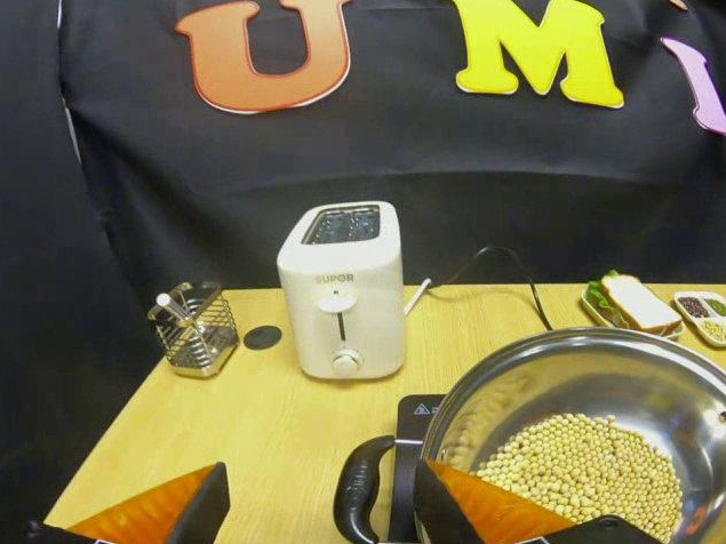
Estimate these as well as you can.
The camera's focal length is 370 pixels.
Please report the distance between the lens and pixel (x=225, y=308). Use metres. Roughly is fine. About 0.43 metres.
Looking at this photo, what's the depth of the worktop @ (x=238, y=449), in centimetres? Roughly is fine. About 29 centimetres.
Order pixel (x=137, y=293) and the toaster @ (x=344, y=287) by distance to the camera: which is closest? The toaster @ (x=344, y=287).
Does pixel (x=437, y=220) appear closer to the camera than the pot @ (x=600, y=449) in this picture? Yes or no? No.
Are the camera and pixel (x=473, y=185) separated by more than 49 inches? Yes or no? No.
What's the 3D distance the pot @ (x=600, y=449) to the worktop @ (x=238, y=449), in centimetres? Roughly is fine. About 32 centimetres.
